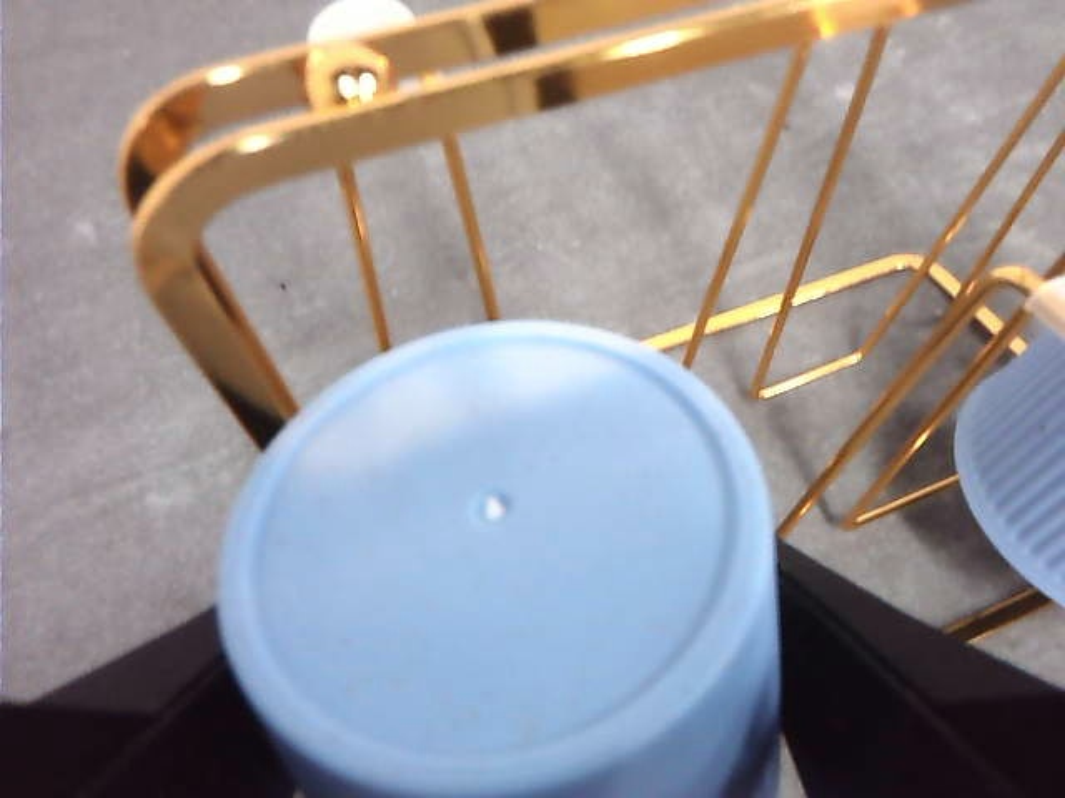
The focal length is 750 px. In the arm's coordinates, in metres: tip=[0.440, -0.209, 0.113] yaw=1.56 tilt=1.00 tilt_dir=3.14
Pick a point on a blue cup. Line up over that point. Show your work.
Blue cup: pixel (501, 574)
Spot straight below the gripper: (544, 552)
Error right in the image ≈ -0.004 m
Error up in the image ≈ -0.026 m
Image right, in the arm's axes = (cos(yaw), sin(yaw)) = (cos(1.56), sin(1.56)) = (0.011, 1.000)
Image up, in the arm's axes = (-sin(yaw), cos(yaw)) = (-1.000, 0.011)
Move = error right × image right + error up × image up = -0.004 × (0.011, 1.000) + (-0.026) × (-1.000, 0.011) = (0.026, -0.004) m
New position = tip + move = (0.440, -0.209) + (0.026, -0.004) = (0.466, -0.213) m
Distance to move = √(0.026² + (-0.004)²) = 0.026 m
Lined up before moving (within 0.02 m)? 0.026 ≥ 0.02, so no
